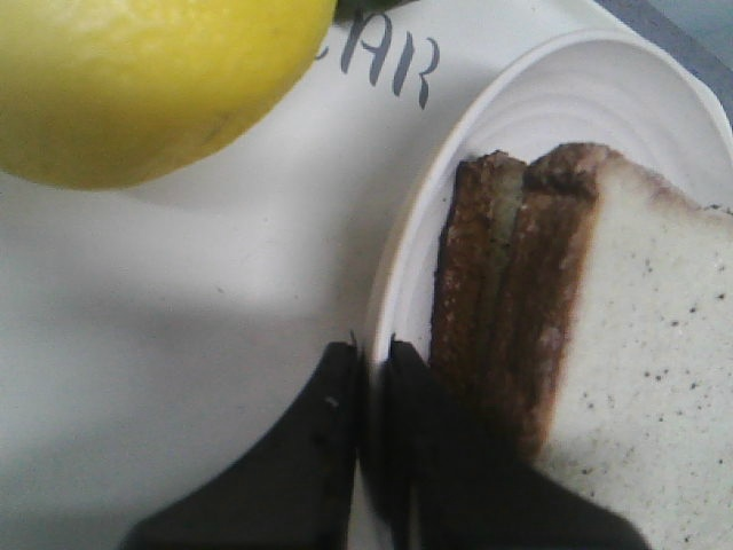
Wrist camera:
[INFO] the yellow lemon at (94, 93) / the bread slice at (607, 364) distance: 11.1 cm
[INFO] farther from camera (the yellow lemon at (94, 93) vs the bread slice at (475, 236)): the bread slice
